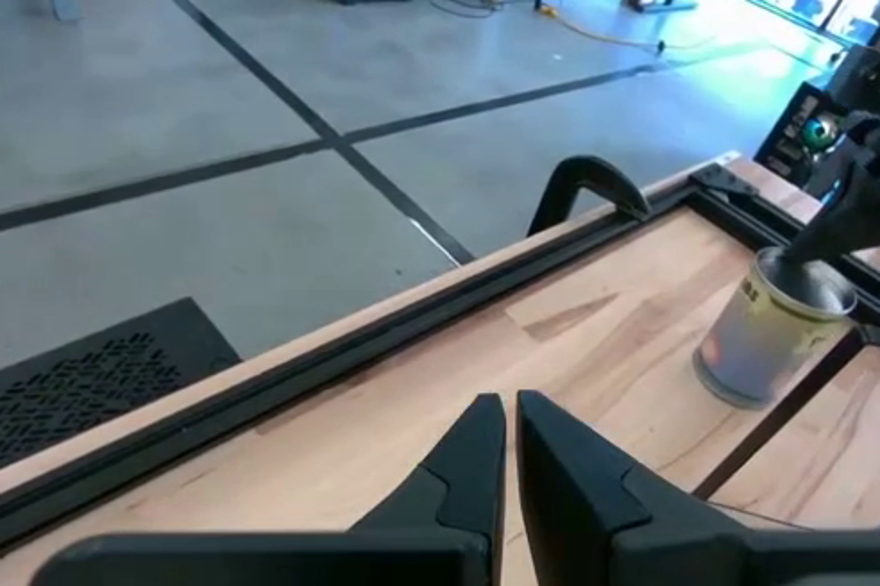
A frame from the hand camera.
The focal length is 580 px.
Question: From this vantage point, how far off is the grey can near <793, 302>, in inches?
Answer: around 14.6 inches

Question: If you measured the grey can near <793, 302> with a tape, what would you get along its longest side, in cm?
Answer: around 11.8 centimeters

